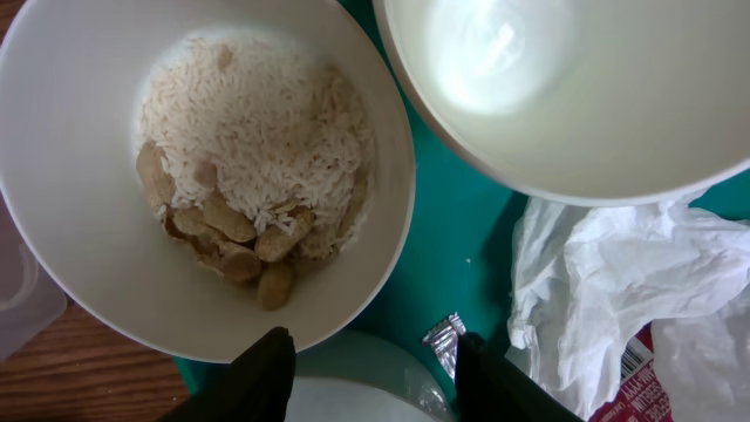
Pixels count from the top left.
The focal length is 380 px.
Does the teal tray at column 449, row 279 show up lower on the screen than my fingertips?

No.

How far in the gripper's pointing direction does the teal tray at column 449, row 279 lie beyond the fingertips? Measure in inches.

2.4 in in the pointing direction.

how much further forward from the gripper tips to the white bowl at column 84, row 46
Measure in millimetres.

Looks like 50 mm.

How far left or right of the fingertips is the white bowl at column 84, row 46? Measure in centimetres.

About 8.5 cm to the left, I think.

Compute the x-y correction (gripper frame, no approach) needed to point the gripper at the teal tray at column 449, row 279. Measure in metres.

The gripper should go 0.032 m to the right and 0.024 m down.

